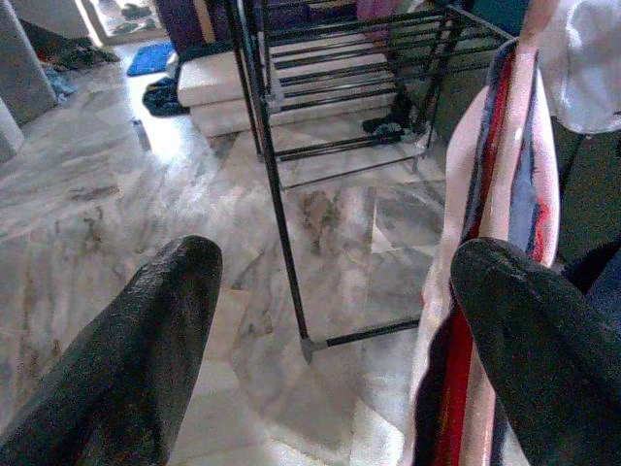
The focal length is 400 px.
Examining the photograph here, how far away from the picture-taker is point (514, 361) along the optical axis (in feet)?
0.242

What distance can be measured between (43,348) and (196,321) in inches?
40.02

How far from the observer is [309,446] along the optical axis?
2.273ft

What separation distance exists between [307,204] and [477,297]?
1079 mm

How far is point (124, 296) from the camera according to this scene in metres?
0.069

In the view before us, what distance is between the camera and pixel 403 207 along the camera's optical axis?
1.121 m

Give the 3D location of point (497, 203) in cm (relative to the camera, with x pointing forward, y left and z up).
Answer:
(13.0, -6.1, 0.9)

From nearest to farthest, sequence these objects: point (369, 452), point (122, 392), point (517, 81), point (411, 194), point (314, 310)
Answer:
point (122, 392)
point (517, 81)
point (369, 452)
point (314, 310)
point (411, 194)

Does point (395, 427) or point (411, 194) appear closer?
point (395, 427)

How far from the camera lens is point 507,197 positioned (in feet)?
0.424

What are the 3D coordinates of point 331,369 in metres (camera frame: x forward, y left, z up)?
(0.789, -0.034, -0.276)

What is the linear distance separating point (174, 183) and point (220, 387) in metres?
0.734

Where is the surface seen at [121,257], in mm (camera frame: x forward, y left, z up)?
(1056, 519, -70)

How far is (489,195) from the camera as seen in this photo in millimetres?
134

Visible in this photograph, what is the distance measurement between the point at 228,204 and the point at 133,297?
114.1 centimetres

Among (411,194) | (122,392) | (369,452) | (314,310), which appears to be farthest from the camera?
(411,194)

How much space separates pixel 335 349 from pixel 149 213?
2.349 ft

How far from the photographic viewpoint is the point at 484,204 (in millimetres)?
135

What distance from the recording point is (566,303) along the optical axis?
0.066 m

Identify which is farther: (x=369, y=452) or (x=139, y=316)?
(x=369, y=452)

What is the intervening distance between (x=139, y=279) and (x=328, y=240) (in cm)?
97.9

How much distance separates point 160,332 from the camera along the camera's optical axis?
65mm
